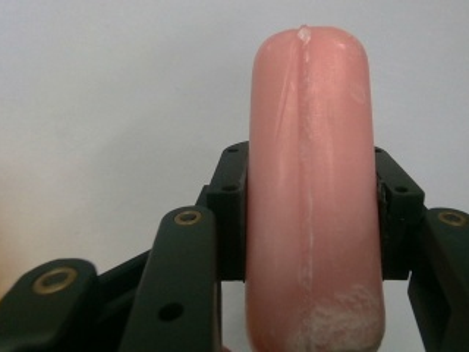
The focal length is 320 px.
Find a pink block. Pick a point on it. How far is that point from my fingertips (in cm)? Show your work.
Where the fingertips would meet: pixel (295, 162), depth ≈ 10.8 cm
Pink block: pixel (314, 283), depth ≈ 7.3 cm
Ahead = object depth − fingertip depth = 7.3 − 10.8 = -3.5 cm
Right of the fingertips ≈ 0.3 cm
Down from the fingertips ≈ 2.9 cm
Straight-line distance = √(ahead² + right² + down²) = √((-3.5)² + 0.3² + 2.9²) = 4.6 cm
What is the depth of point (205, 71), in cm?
19.5
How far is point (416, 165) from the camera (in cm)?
18.8
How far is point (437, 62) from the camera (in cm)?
21.0
